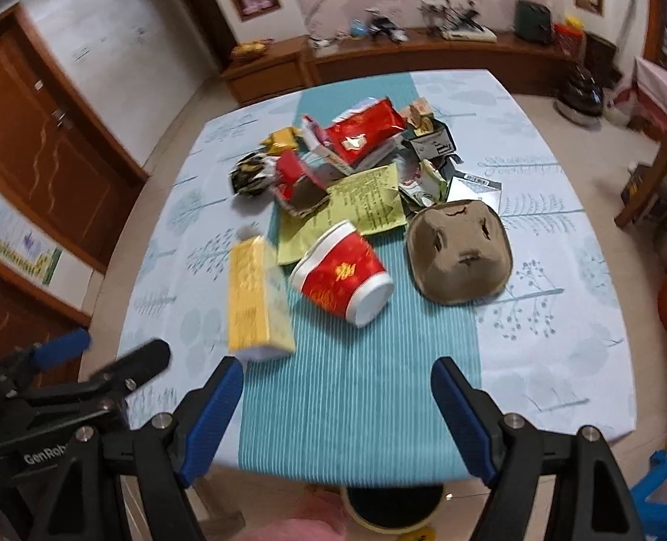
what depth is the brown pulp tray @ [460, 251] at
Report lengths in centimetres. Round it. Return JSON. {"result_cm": 23}
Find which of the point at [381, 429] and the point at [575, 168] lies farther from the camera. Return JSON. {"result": "point at [575, 168]"}
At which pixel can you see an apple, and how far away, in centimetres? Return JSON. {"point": null, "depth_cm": null}
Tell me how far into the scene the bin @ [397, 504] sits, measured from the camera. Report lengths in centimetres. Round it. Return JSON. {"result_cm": 60}
